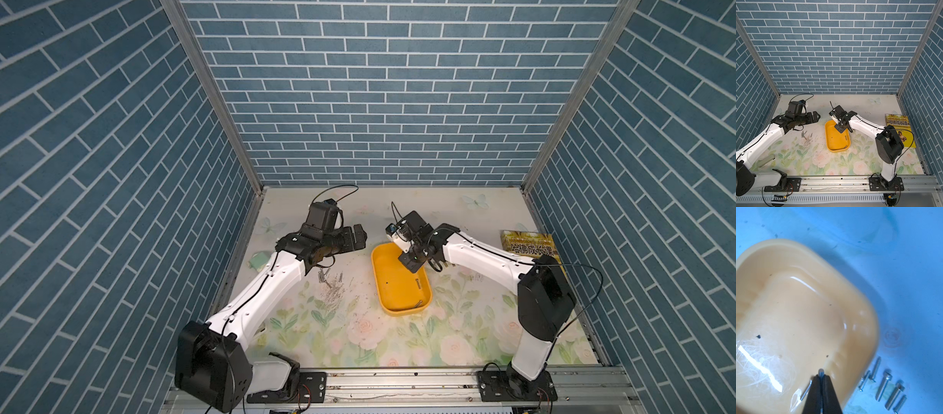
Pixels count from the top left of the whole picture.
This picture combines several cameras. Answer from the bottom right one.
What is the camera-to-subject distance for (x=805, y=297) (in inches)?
6.75

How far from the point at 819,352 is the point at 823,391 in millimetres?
110

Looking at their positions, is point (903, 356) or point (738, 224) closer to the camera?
point (738, 224)

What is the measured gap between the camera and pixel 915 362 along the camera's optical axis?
0.805 ft

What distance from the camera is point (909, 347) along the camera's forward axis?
0.789 feet

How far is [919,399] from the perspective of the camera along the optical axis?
0.25 meters

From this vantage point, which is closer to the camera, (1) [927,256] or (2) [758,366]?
(2) [758,366]

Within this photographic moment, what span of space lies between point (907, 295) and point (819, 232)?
0.596ft

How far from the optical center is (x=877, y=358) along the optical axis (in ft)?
0.72

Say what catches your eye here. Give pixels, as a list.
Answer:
- screw (821, 371)

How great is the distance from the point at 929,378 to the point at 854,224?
29.9 cm

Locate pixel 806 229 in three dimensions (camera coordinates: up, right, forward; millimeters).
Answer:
(115, -51, 174)

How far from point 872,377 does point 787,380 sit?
14.5 centimetres

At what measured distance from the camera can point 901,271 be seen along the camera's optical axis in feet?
0.76

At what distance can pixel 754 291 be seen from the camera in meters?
0.14

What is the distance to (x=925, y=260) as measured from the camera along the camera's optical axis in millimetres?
247

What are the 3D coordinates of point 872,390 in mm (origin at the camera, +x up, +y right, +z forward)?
(-132, 57, 217)

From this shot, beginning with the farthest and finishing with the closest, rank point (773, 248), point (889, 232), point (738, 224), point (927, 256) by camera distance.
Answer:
point (927, 256), point (889, 232), point (738, 224), point (773, 248)
